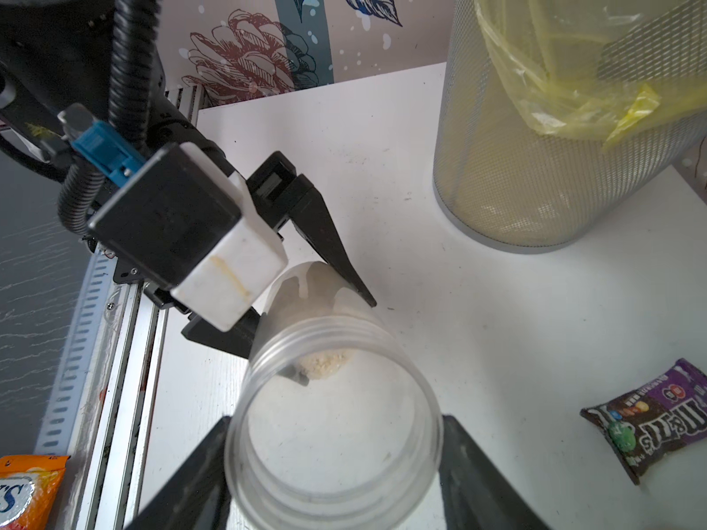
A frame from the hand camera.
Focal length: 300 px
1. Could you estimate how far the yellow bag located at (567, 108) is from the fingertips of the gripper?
23.5 centimeters
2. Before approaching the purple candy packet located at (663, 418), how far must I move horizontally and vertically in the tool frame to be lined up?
Right 28.7 centimeters; down 14.6 centimeters
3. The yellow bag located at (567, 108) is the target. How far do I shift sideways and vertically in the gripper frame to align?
Right 15.2 centimeters; up 8.5 centimeters
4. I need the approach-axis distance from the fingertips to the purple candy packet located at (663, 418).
11.7 centimeters
